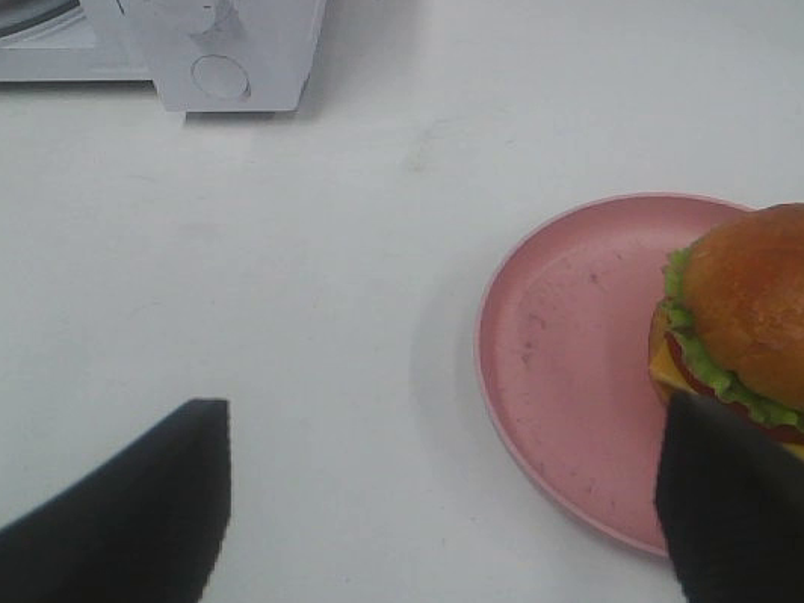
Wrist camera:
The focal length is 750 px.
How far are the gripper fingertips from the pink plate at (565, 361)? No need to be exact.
287mm

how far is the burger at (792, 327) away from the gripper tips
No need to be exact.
225mm

